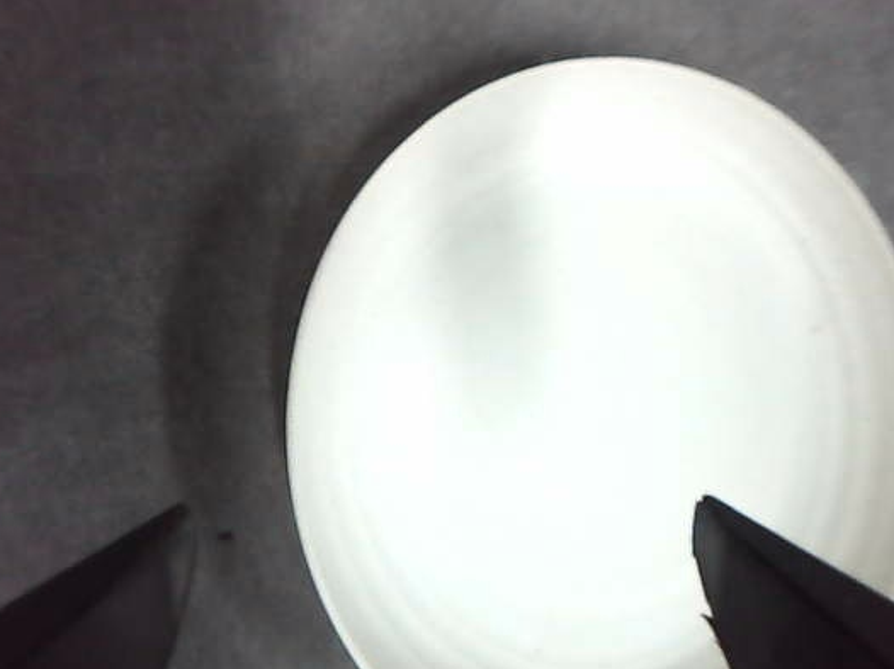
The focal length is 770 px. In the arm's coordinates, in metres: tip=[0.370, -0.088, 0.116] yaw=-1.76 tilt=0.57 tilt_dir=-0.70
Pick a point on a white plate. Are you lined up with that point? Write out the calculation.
White plate: at (611, 297)
Going straight down, the gripper lands at: (357, 492)
Gap right in the image ≈ 0.081 m
Gap up in the image ≈ 0.057 m
Image right, in the arm's axes = (cos(yaw), sin(yaw)) = (cos(-1.76), sin(-1.76)) = (-0.188, -0.982)
Image up, in the arm's axes = (-sin(yaw), cos(yaw)) = (0.982, -0.188)
Move = gap right × image right + gap up × image up = 0.081 × (-0.188, -0.982) + 0.057 × (0.982, -0.188) = (0.041, -0.090) m
Target = tip + move = (0.370, -0.088) + (0.041, -0.090) = (0.411, -0.178) m
Length of the move = √(0.041² + (-0.090)²) = 0.099 m
Lined up (within 0.02 m)? 0.099 ≥ 0.02, so no
